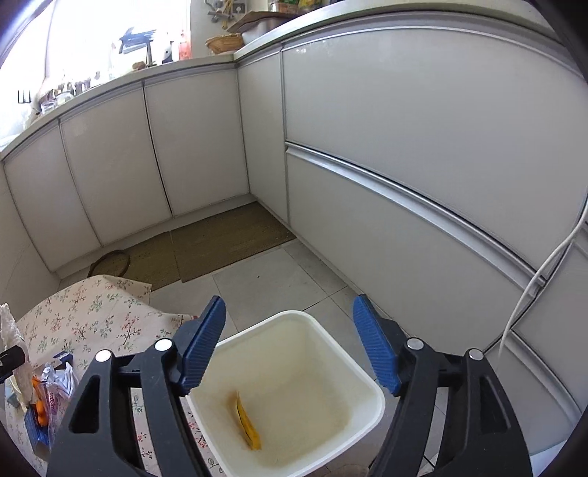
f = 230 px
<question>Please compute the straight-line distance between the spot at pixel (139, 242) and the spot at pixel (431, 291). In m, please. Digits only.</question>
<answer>1.167</answer>
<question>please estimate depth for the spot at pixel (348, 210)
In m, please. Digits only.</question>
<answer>0.522</answer>
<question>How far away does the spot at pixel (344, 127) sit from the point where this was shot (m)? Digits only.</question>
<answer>0.428</answer>
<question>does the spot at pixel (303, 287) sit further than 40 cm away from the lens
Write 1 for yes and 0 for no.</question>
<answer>1</answer>
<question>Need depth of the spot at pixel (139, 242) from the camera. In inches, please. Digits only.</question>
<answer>37.1</answer>
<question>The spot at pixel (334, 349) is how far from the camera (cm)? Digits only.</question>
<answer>29.1</answer>
